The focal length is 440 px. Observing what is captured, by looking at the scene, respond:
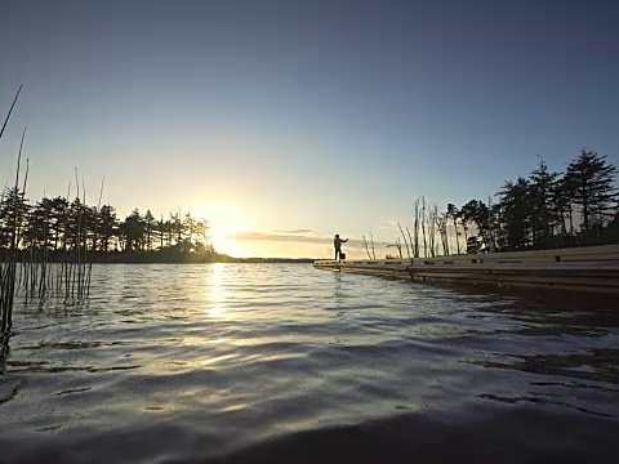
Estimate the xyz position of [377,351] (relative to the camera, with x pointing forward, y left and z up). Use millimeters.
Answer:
(3451, -527, -935)

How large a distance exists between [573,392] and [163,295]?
852 centimetres

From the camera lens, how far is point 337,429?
185cm

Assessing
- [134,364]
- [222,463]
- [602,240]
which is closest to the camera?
[222,463]

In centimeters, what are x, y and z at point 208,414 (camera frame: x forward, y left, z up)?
(206, 48, -86)

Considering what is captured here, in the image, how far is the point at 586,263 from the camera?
25.8ft

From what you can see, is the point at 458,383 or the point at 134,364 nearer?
the point at 458,383

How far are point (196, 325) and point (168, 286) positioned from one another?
8.41 m

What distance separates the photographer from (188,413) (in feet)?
6.83

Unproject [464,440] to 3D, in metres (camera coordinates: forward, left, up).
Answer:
(1.76, -0.62, -0.83)

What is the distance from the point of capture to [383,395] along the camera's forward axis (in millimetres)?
2329

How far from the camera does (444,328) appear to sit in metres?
4.56

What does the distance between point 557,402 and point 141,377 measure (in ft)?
7.77

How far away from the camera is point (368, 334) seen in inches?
167

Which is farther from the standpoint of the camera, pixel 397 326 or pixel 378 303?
pixel 378 303

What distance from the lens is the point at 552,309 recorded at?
19.2 feet

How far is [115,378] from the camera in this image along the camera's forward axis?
9.00 feet

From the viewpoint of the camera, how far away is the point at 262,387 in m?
2.51

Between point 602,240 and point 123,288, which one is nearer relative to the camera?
point 123,288

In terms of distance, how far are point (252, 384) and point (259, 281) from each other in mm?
13505

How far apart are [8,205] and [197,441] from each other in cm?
794

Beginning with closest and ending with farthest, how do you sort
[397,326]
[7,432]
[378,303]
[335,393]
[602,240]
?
[7,432]
[335,393]
[397,326]
[378,303]
[602,240]

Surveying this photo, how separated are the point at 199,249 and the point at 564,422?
242ft
